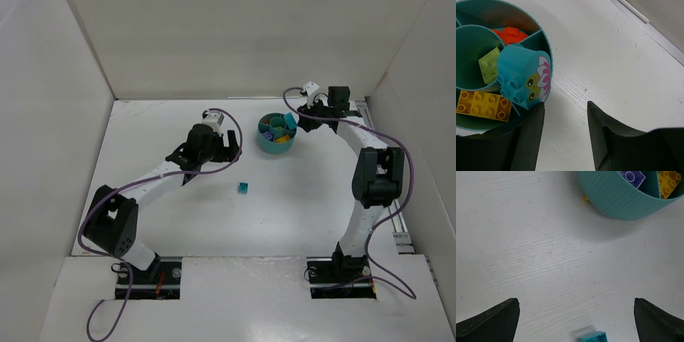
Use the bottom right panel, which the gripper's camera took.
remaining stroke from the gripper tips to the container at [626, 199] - 6.2in
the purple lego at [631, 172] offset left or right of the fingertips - right by 2.5in
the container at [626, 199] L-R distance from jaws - right by 2.3in
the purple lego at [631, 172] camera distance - 10.1in
